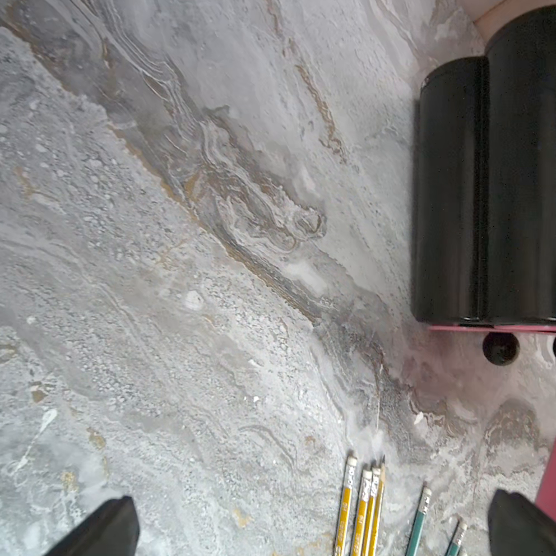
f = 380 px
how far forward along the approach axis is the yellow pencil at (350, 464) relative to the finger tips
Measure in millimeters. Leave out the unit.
130

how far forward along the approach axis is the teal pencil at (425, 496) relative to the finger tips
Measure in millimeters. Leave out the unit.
149

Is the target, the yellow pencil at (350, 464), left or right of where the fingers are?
right

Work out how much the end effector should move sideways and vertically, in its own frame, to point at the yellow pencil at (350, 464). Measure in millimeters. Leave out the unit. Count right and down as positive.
(+28, +137)

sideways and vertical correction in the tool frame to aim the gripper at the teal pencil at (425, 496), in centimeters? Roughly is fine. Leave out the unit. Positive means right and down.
(+10, +20)

